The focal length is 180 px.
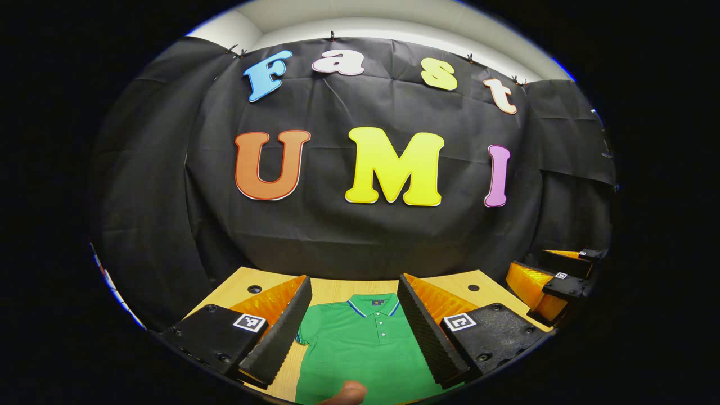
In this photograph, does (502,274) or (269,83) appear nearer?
(269,83)

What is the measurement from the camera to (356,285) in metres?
0.599

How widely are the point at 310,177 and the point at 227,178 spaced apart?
35.2cm

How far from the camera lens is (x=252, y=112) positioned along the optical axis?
57.0 centimetres

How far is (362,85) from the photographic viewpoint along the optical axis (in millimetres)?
562

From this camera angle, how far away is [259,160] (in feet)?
1.915

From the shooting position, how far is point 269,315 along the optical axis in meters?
0.077

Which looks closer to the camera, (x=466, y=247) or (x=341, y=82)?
(x=341, y=82)

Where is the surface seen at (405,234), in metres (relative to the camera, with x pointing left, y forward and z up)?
(-0.168, 0.615, -0.111)

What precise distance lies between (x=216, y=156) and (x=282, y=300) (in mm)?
747

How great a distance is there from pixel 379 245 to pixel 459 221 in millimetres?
329

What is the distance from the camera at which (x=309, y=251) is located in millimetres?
620

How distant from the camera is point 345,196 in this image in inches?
23.69

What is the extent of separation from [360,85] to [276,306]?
77.8 centimetres

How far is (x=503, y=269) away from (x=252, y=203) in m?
1.217

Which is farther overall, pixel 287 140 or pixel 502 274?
pixel 502 274

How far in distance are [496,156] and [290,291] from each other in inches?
34.07

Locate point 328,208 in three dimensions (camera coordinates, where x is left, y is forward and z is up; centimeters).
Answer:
(10.2, 60.3, -0.7)

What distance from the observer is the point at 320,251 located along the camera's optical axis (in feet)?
2.039

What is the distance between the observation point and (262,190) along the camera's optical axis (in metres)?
0.590

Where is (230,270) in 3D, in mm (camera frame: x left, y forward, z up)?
(579, 616, -327)
